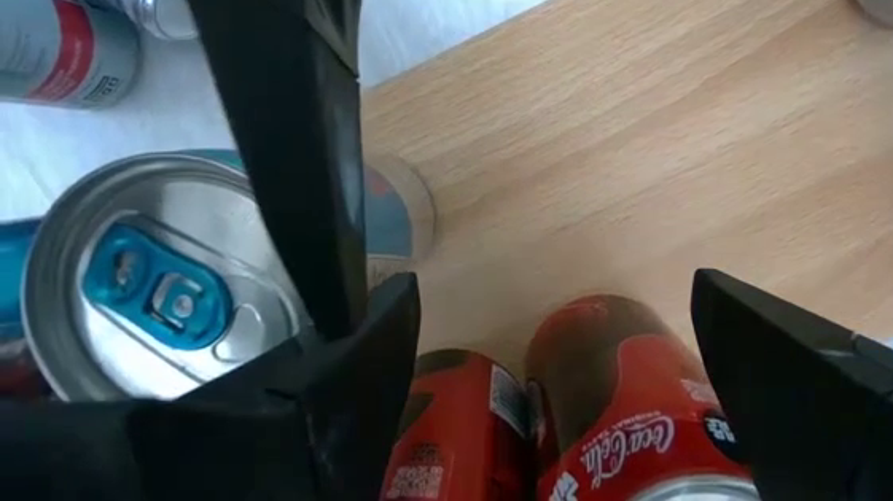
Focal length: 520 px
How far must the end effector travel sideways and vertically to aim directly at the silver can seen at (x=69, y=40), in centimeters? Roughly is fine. 19 cm left and 5 cm up
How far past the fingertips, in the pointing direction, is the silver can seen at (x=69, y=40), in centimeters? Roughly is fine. 12 cm
